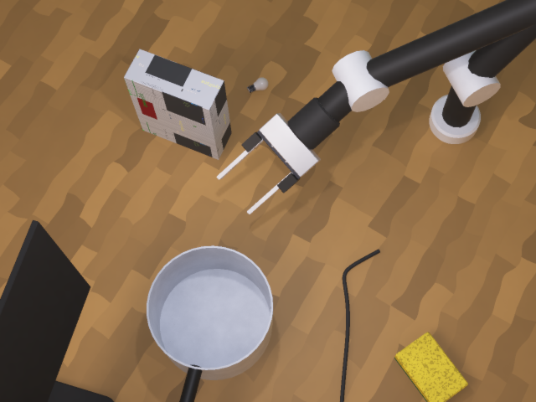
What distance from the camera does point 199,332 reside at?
4.900 feet

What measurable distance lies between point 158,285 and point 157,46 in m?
0.505

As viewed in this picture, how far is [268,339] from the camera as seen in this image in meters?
1.455

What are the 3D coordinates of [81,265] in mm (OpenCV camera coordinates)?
(-325, 113, 1544)

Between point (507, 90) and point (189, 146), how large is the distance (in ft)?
1.960

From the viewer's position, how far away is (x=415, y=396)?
1.452m

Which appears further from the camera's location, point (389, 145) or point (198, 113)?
point (389, 145)

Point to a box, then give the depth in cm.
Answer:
(179, 103), 144.5 cm

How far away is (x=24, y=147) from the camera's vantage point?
5.336 ft

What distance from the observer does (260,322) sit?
4.912ft

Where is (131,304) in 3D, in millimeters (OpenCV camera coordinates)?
(-235, 177, 1518)

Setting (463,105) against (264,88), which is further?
(264,88)

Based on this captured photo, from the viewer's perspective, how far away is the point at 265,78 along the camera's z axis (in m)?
1.645

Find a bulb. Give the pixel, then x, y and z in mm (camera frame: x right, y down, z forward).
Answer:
(258, 85), at (-18, -213, 1638)

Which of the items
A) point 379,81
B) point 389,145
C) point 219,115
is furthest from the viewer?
point 389,145

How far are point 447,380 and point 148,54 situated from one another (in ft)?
2.371

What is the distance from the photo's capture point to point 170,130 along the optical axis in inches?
61.93

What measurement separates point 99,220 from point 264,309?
336 millimetres

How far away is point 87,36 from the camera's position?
170.7cm
